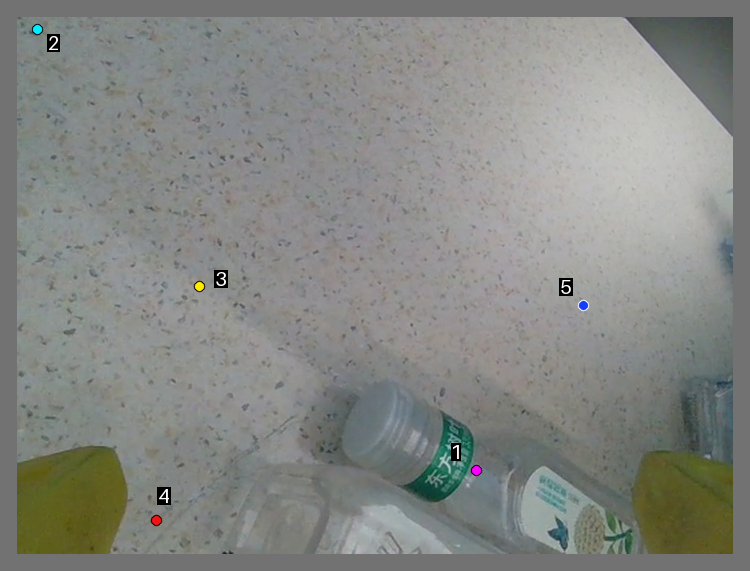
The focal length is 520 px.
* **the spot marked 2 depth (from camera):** 22.5 cm
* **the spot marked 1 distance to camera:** 23.2 cm
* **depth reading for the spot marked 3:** 23.7 cm
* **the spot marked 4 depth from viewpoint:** 21.0 cm
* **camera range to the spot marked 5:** 36.4 cm
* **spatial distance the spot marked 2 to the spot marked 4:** 21.8 cm
